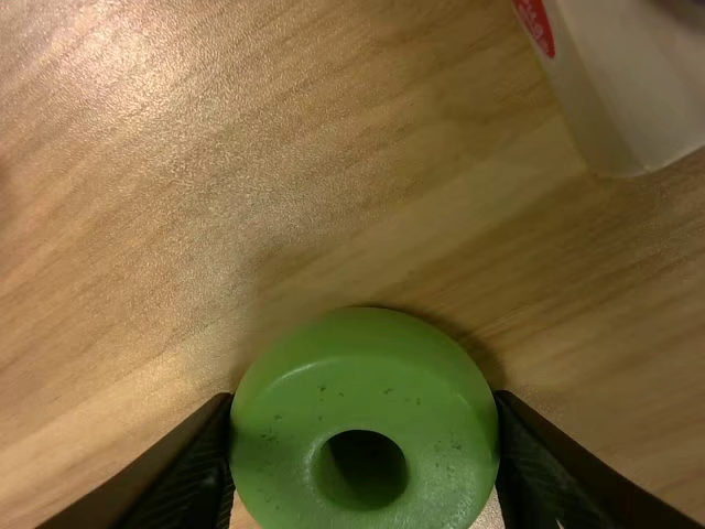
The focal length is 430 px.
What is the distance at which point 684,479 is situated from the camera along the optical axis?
0.325 ft

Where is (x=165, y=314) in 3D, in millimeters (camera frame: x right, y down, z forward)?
(-41, 11, 92)

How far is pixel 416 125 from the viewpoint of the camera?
0.262ft

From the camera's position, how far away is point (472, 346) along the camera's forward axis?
92 mm

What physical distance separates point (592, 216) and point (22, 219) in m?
0.12

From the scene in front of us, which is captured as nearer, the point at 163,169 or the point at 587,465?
the point at 587,465

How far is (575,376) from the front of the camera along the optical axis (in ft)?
0.30

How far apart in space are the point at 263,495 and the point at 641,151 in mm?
85

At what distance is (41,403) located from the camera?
0.327 ft

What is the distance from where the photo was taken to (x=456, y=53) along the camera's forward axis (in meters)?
0.08

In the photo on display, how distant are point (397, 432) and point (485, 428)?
15mm

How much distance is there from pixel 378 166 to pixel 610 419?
7.6 cm

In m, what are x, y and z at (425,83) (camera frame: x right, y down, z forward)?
(0.013, -0.032, 0.078)

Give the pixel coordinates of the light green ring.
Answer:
[264, 446]

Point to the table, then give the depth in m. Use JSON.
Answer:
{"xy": [220, 220], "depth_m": 0.086}

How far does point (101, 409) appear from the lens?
0.10 m

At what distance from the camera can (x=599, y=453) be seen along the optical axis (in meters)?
0.10

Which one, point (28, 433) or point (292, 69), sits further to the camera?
point (28, 433)
